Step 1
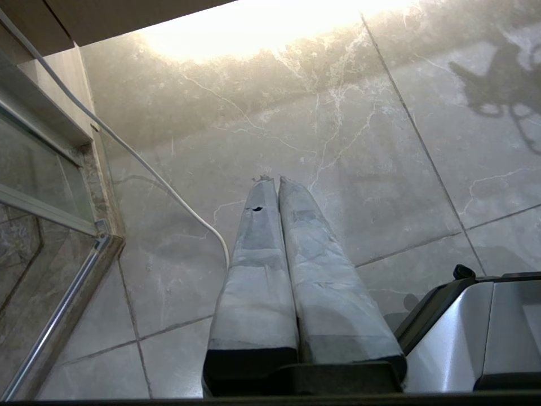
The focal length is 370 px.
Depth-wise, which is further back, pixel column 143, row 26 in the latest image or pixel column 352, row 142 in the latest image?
Pixel column 352, row 142 in the latest image is farther.

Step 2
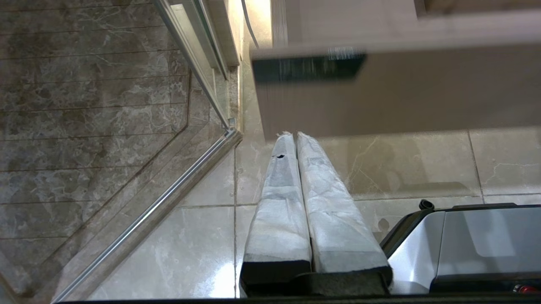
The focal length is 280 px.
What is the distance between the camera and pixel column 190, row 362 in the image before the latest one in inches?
Roughly 21.5 inches.

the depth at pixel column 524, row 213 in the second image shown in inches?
Depth: 14.7 inches.

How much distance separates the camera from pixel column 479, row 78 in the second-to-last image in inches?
It's about 28.0 inches away.

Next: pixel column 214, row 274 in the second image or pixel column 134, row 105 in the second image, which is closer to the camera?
Pixel column 214, row 274 in the second image is nearer.

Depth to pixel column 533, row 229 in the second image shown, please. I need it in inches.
The camera is 14.5 inches from pixel column 533, row 229 in the second image shown.

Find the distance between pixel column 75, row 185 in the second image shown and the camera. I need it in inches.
I'd estimate 24.1 inches.

